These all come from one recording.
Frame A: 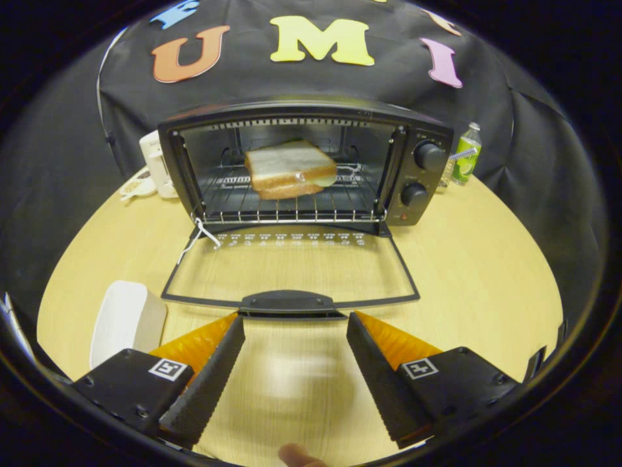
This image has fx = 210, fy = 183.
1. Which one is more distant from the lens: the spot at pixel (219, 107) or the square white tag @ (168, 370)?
the spot at pixel (219, 107)
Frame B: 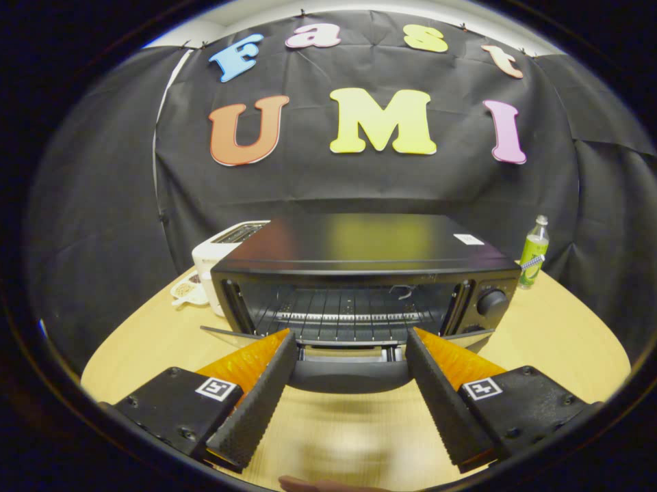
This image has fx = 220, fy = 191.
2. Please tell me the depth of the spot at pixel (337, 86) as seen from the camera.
roughly 56.0cm
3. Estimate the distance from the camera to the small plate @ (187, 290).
roughly 45.1cm
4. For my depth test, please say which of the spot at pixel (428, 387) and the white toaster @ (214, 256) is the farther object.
the white toaster @ (214, 256)
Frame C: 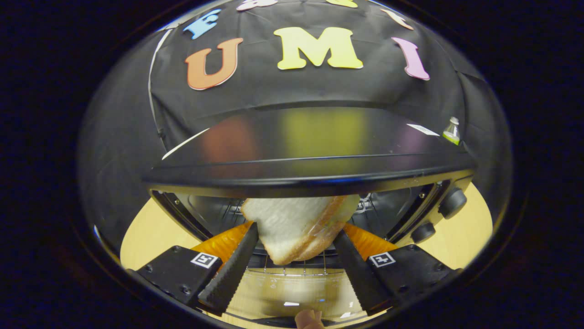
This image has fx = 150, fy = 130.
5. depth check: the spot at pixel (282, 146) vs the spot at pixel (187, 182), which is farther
the spot at pixel (282, 146)
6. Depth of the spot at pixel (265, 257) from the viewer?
roughly 17.7cm
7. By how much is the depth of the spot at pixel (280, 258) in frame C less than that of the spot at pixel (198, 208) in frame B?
59.7cm
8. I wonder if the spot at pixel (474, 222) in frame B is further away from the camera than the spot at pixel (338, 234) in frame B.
yep
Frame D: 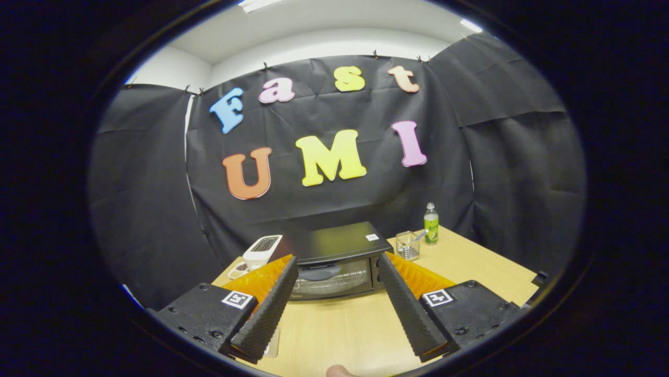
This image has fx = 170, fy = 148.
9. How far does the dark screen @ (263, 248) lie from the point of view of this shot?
roughly 53.1cm
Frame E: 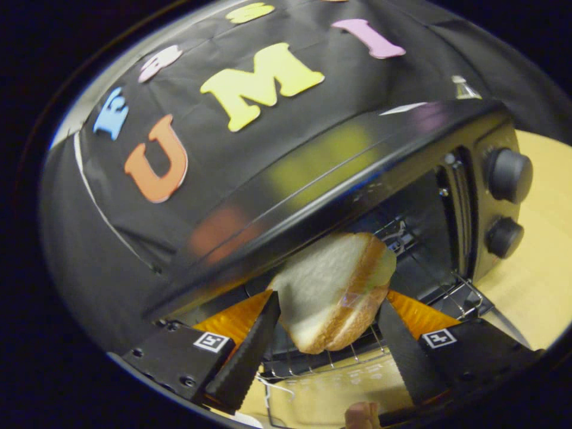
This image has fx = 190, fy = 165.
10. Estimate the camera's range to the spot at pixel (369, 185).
roughly 6.8cm
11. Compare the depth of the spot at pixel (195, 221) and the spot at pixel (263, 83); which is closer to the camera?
the spot at pixel (263, 83)
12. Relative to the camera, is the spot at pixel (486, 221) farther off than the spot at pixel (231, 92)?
nope
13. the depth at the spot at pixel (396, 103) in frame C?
roughly 43.6cm
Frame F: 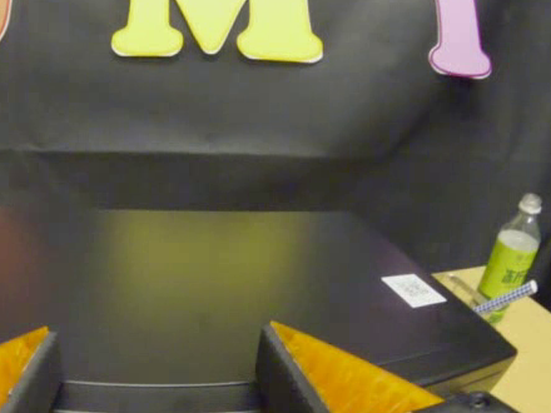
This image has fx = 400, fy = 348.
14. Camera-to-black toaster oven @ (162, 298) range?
roughly 20.3cm
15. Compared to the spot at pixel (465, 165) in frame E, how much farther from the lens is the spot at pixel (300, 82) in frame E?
roughly 38.8cm
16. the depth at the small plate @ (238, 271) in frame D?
roughly 54.4cm
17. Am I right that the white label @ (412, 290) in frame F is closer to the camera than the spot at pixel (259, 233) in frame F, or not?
yep
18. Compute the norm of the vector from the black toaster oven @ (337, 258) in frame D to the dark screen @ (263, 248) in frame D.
roughly 32.3cm
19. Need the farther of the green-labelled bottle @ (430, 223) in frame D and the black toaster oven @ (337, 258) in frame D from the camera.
the green-labelled bottle
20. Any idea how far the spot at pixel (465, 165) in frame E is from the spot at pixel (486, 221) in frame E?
roughly 5.5cm
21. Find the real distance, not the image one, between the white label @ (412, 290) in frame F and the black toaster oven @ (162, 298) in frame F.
roughly 14.9cm
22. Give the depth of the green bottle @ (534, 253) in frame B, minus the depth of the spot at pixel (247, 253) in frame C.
22.0cm
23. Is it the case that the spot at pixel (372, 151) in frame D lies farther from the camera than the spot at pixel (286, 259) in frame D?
yep
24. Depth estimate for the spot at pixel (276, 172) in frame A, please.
roughly 23.8cm
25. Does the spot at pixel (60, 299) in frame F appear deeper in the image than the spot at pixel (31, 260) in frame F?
nope
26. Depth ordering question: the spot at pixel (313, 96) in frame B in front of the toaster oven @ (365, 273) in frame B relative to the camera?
nope
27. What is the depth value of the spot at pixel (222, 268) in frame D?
roughly 81.2cm
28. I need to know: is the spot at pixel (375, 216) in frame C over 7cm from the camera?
yep
